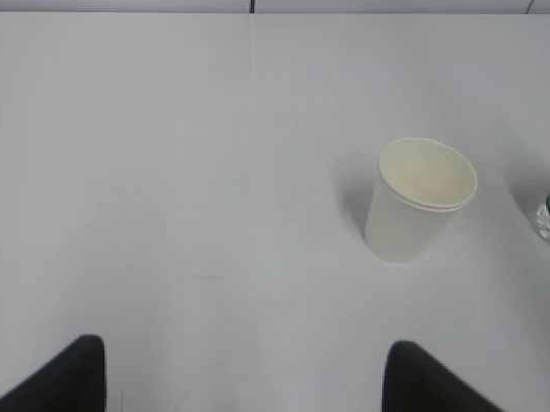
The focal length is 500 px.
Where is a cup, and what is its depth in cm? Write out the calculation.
Location: (426, 182)
Edges: (365, 240), (451, 148)
Size in pixels = sqrt((451 - 365)**2 + (240 - 148)**2) = 126 px
Physical size ~ 9.8 cm
Depth = focal length * physical size / size in pixels = 500 * 9.8 / 126 = 38.9 cm
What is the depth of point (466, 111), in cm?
55.8
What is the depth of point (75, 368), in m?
0.096
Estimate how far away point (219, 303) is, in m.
0.385
